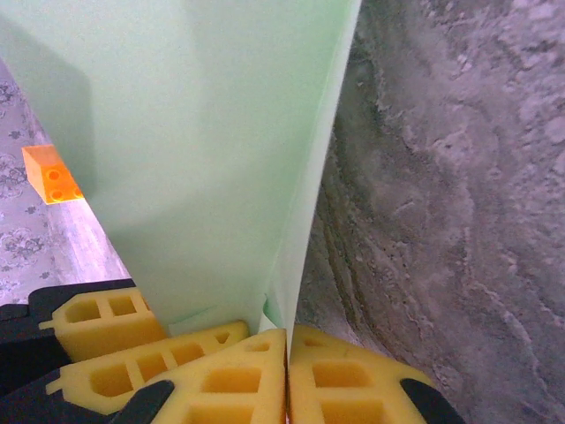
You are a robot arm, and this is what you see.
- est. distance the paper seen at x=194, y=150 to pixel x=402, y=56: 5.2 centimeters
- camera-to-pixel x=402, y=56 distance: 7.3 centimeters
- pixel x=292, y=22-the small orange block seen at x=51, y=175 closer to camera: Pixel x=292, y=22
- the paper seen at x=194, y=150 observed depth: 8.4 centimeters
